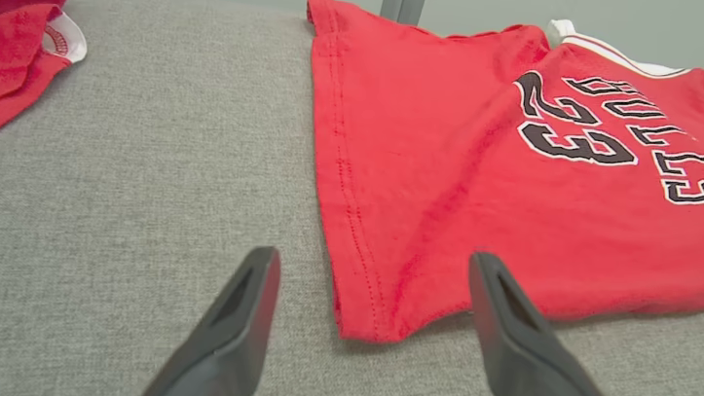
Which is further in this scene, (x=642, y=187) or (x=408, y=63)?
(x=408, y=63)

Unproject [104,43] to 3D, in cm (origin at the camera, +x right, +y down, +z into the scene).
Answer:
(-13.9, -8.7, 27.4)

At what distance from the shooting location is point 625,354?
184 millimetres

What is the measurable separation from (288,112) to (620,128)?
22.5 centimetres

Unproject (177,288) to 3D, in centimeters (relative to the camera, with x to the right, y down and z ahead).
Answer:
(-6.1, 3.2, 16.4)

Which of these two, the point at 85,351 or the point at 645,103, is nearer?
the point at 85,351

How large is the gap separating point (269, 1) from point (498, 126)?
1.546 feet

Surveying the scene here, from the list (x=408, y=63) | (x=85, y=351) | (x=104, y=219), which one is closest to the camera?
(x=85, y=351)

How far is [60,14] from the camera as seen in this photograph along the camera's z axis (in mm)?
242

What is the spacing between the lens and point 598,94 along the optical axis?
354 millimetres

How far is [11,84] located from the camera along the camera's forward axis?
218 millimetres

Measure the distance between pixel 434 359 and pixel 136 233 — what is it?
4.70 inches

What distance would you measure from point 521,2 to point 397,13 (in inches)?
7.93

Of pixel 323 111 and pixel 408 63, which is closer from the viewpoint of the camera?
pixel 323 111

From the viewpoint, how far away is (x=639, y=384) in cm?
17.6

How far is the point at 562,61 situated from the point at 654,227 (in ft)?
0.618

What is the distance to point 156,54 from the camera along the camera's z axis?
0.276 metres

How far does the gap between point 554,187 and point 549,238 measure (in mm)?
43

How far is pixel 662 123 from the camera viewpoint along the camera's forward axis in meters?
0.337

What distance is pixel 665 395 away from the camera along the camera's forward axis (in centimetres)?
17.5

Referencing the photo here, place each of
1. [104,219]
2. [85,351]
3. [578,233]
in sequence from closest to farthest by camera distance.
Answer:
1. [85,351]
2. [104,219]
3. [578,233]

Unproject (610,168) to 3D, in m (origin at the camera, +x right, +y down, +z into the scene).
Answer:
(0.151, -0.017, 0.277)

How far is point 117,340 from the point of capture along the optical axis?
147mm
